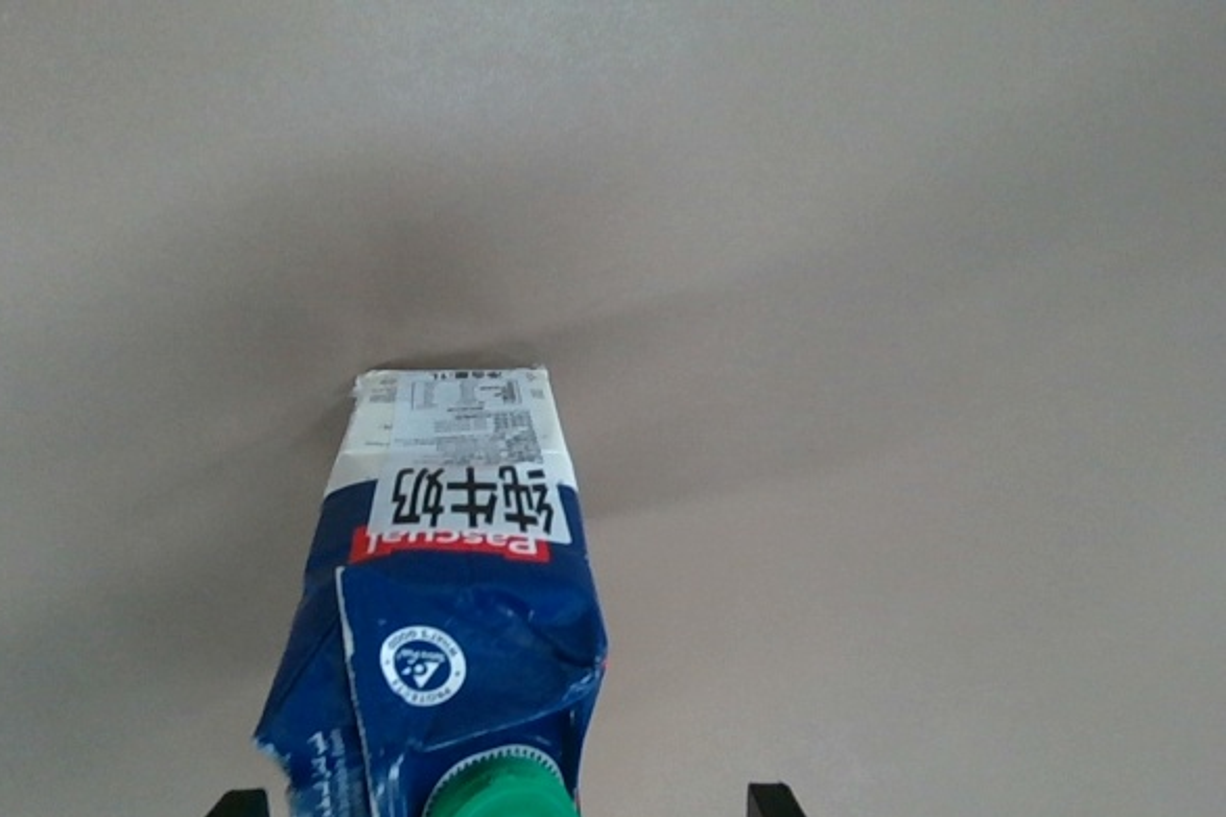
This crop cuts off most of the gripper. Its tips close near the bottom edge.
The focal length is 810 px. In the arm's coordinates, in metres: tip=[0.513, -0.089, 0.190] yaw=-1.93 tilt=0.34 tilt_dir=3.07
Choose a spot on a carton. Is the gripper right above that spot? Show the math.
Carton: pixel (448, 701)
Spot straight below the gripper: (509, 799)
Offset right in the image ≈ -0.012 m
Offset up in the image ≈ 0.020 m
Image right, in the arm's axes = (cos(yaw), sin(yaw)) = (cos(-1.93), sin(-1.93)) = (-0.352, -0.936)
Image up, in the arm's axes = (-sin(yaw), cos(yaw)) = (0.936, -0.352)
Move = offset right × image right + offset up × image up = -0.012 × (-0.352, -0.936) + 0.020 × (0.936, -0.352) = (0.023, 0.004) m
Target = tip + move = (0.513, -0.089) + (0.023, 0.004) = (0.536, -0.085) m
Distance to move = √(0.023² + 0.004²) = 0.023 m
Lined up (within 0.02 m)? 0.023 ≥ 0.02, so no
